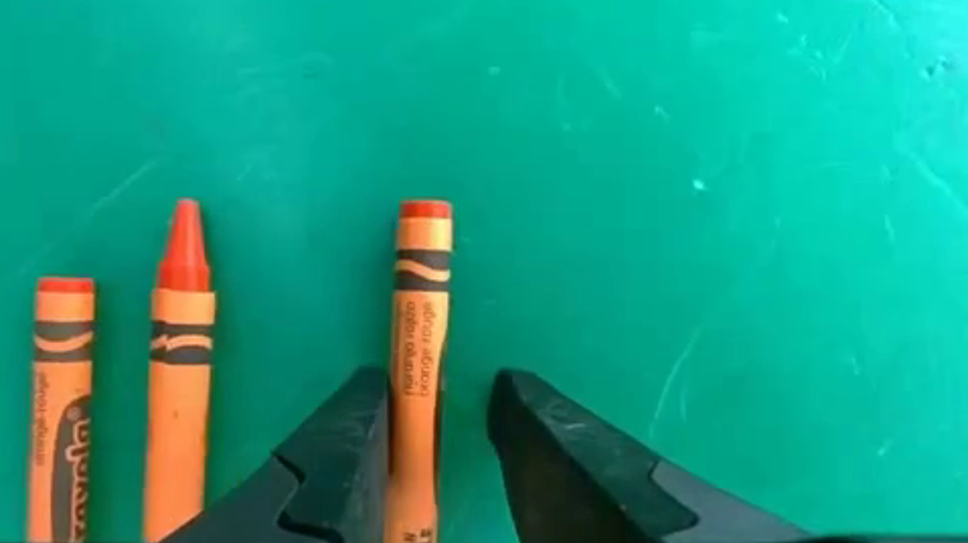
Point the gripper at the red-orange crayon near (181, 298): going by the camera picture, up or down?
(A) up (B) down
A
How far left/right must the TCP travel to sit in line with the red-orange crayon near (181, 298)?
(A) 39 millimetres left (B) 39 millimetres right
A
